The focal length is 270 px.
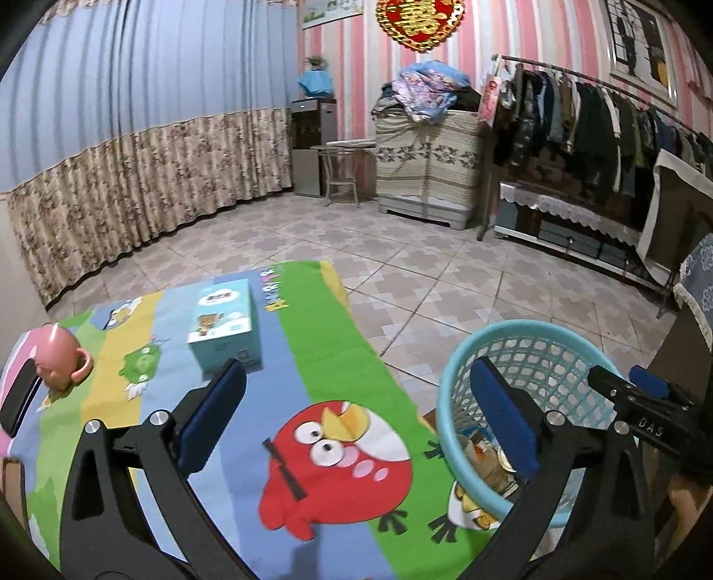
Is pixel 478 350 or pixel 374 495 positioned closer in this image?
pixel 374 495

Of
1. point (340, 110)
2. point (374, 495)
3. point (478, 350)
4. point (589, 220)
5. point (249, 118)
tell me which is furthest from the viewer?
point (340, 110)

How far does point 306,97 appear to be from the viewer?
237.1cm

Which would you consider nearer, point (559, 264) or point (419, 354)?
point (419, 354)

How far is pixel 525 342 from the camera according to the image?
30.4 cm

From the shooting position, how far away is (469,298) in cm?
120.9

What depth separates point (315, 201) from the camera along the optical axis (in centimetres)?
253.6

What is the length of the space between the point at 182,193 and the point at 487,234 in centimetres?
254.2

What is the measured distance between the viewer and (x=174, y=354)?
0.275m

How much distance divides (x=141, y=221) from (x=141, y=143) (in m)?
0.650

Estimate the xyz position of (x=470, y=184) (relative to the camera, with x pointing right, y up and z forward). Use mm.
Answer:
(808, 708, 1740)

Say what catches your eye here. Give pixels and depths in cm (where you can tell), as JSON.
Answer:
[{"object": "pink mug", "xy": [58, 357]}, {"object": "cartoon-bird mat", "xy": [330, 446], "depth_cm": 20.0}, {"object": "teal tissue box", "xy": [225, 324], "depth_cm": 26.3}]

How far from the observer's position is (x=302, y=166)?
103.91 inches

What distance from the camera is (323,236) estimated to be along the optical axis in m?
1.820

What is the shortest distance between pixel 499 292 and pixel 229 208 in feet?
8.326

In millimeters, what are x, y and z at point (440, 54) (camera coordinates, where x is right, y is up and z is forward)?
(711, 1943, 1637)

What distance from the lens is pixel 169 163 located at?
176.0 centimetres

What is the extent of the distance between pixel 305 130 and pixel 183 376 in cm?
275.9
